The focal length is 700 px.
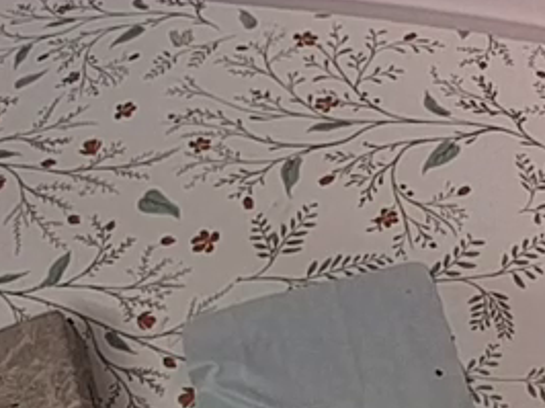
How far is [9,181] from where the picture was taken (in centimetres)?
47.2

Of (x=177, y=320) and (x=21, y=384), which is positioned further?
(x=177, y=320)

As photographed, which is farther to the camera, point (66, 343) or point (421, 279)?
point (421, 279)

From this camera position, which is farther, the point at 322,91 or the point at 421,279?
the point at 322,91

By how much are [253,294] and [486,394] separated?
13.8 centimetres

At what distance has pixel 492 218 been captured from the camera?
1.293 ft

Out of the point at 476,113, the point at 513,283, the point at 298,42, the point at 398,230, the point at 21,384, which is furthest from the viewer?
the point at 298,42

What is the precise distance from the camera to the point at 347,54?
19.83 inches

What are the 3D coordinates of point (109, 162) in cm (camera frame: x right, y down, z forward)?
(-11.1, -2.8, 46.8)

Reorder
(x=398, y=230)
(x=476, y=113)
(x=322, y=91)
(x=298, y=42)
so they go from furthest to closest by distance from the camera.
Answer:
(x=298, y=42)
(x=322, y=91)
(x=476, y=113)
(x=398, y=230)

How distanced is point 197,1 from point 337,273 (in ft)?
0.993

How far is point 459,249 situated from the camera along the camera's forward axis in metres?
0.384

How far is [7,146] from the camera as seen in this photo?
1.626ft

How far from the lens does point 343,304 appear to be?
0.373 m

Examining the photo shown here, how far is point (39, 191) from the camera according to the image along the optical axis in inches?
18.11

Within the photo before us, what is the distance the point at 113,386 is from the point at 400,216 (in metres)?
0.189

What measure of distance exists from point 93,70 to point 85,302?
0.718ft

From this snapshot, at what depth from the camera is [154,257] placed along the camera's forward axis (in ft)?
1.350

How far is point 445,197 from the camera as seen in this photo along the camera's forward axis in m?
0.409

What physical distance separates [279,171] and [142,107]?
125mm

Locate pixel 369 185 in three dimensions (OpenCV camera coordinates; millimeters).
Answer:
(59, -11, 423)

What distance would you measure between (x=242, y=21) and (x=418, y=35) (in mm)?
141

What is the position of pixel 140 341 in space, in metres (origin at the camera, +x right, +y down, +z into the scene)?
(-0.072, 0.076, 0.376)
